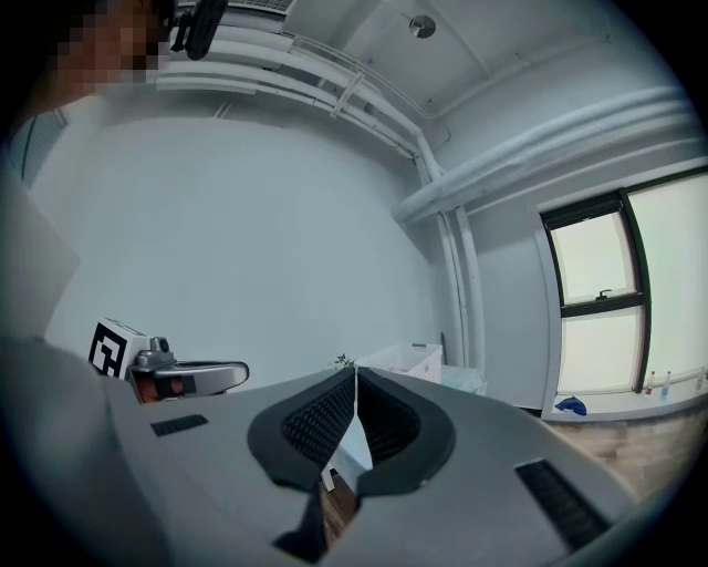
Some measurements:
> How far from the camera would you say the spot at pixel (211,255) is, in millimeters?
710 millimeters
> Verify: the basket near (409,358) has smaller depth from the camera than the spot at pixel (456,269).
Yep
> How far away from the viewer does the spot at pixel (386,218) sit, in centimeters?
147.4 centimeters
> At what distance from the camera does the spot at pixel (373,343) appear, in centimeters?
118.4 centimeters
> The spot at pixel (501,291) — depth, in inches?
46.7 inches
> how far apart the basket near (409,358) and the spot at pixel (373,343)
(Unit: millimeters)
383 millimeters
